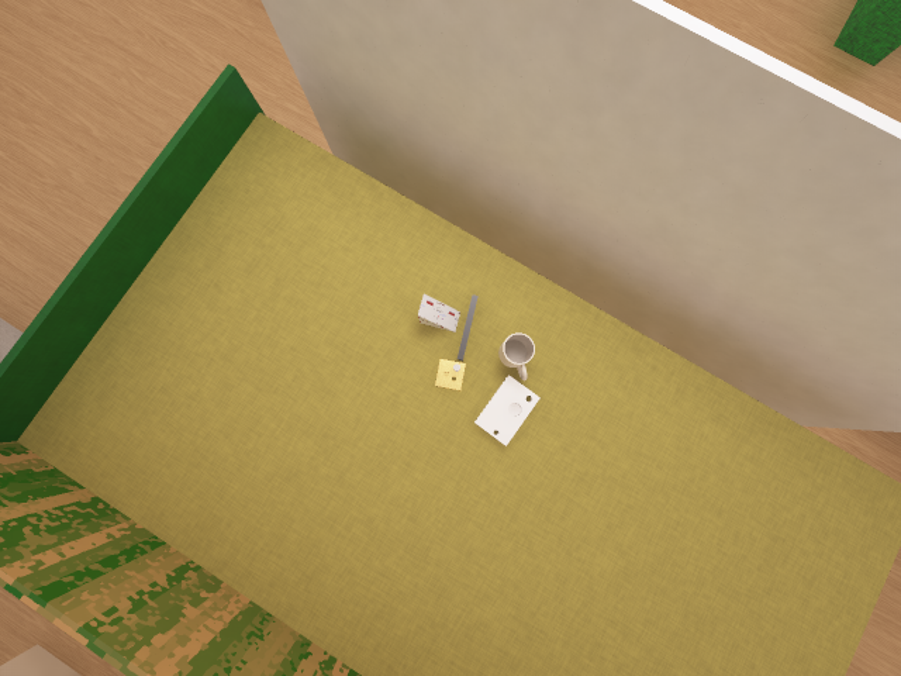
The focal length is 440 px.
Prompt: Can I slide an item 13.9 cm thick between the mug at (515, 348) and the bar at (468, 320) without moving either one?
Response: No

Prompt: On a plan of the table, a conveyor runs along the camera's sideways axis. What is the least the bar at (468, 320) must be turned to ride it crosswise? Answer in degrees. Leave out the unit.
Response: 12

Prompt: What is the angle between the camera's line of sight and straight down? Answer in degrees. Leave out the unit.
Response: 8

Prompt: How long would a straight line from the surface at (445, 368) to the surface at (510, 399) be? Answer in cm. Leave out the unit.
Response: 17.4

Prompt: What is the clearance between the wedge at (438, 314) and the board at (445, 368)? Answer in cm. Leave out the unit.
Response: 7.3

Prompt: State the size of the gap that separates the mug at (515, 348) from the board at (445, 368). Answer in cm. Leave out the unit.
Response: 8.5

